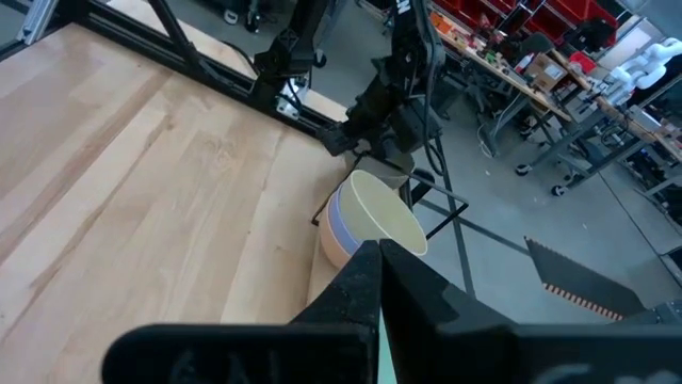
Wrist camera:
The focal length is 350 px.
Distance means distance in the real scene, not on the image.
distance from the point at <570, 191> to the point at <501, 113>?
~4.4 feet

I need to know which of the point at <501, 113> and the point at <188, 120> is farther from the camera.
the point at <501, 113>

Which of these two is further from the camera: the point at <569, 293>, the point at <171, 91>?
the point at <569, 293>

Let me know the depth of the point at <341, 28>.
~12.2 feet

